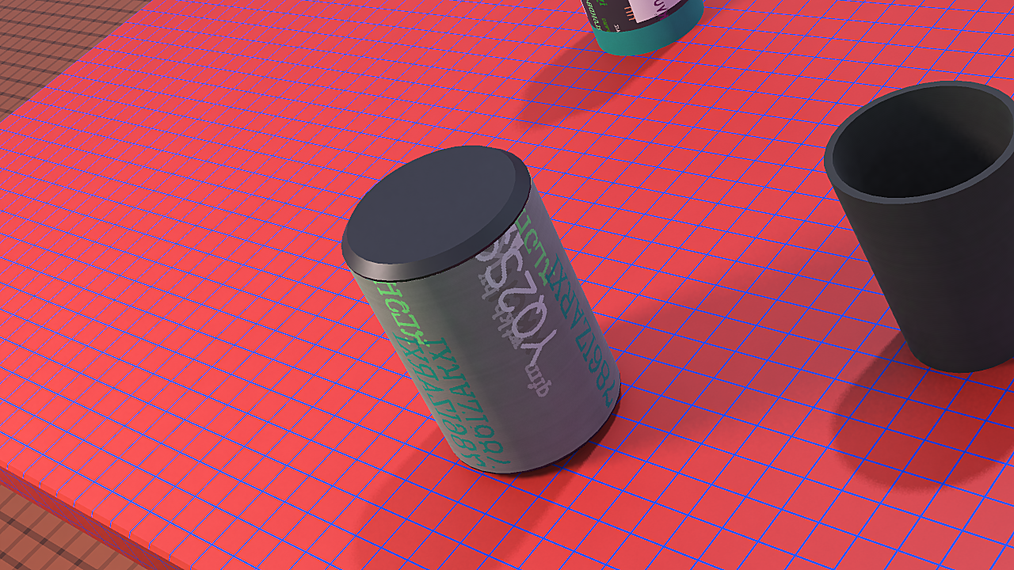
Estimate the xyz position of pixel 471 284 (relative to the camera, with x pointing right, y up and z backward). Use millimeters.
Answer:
(-12, 0, -537)

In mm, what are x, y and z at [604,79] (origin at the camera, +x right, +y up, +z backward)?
(50, 105, -795)

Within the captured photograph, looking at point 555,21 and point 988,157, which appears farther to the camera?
point 555,21

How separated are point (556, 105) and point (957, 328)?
1.009 ft

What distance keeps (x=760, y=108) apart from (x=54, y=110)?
51.4 centimetres

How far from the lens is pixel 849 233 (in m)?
0.634

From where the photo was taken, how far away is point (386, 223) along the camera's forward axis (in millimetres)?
559

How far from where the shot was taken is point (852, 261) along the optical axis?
2.035 feet

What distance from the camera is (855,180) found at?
21.45 inches

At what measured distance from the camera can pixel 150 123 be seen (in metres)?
0.954

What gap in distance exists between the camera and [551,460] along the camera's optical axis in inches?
23.21

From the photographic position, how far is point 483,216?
540 mm

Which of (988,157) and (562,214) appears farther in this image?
(562,214)

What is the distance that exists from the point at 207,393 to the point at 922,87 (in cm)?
35.4

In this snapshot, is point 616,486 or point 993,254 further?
point 616,486

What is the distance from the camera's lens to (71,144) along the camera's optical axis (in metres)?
0.974

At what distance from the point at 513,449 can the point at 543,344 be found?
4.7 cm

